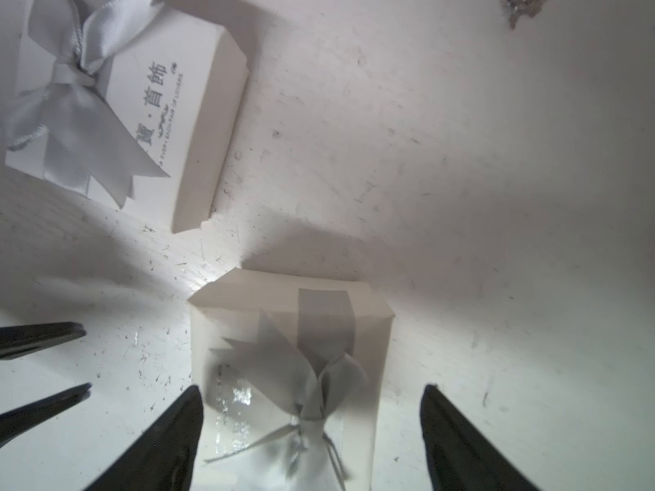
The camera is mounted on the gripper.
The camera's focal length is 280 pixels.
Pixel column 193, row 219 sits 0.12 metres from the camera.
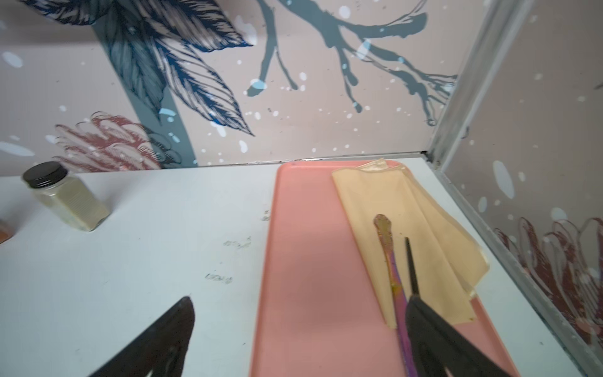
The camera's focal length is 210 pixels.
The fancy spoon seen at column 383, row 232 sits 0.33 metres from the camera.
